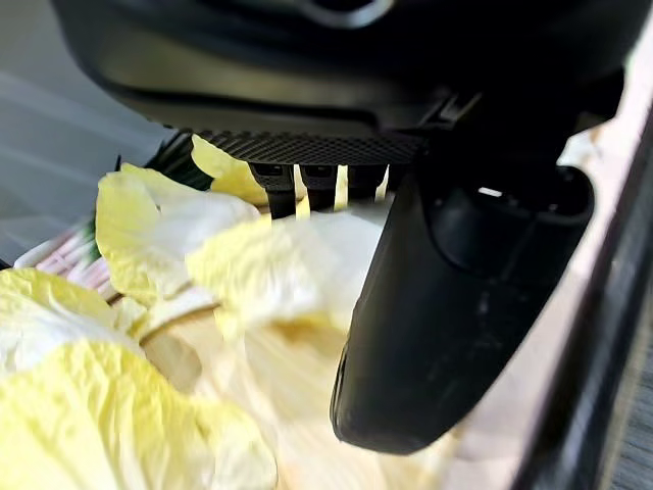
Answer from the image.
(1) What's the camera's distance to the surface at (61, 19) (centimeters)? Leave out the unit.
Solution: 3.8
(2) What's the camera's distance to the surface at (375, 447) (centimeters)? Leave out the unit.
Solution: 9.7
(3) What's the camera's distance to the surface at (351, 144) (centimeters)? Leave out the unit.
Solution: 7.4
